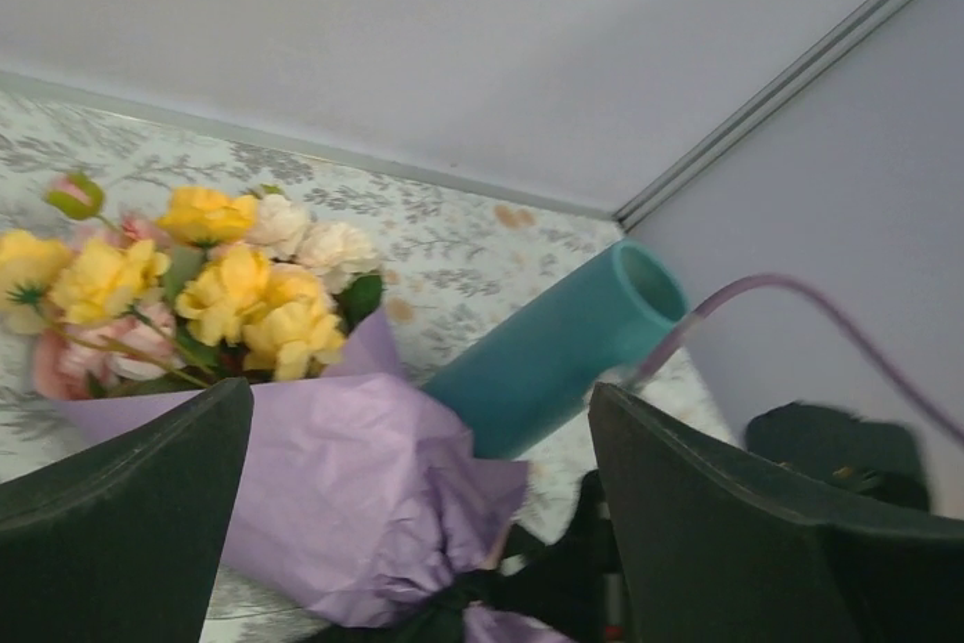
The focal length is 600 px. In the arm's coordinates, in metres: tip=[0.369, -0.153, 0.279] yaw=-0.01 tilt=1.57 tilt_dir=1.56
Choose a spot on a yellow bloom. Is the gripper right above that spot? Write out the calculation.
Yellow bloom: at (11, 263)
Going straight down, the gripper lands at: (169, 620)
Gap right in the picture ≈ -0.141 m
Gap up in the picture ≈ 0.148 m
Picture right, in the arm's axes = (cos(yaw), sin(yaw)) = (cos(-0.01), sin(-0.01)) = (1.000, -0.010)
Picture up, in the arm's axes = (-sin(yaw), cos(yaw)) = (0.010, 1.000)
Move = gap right · picture right + gap up · picture up = -0.141 · (1.000, -0.010) + 0.148 · (0.010, 1.000) = (-0.140, 0.149) m
Target = tip + move = (0.369, -0.153) + (-0.140, 0.149) = (0.229, -0.004) m
Distance to move = √((-0.140)² + 0.149²) = 0.204 m
Lined up (within 0.02 m)? 0.204 ≥ 0.02, so no
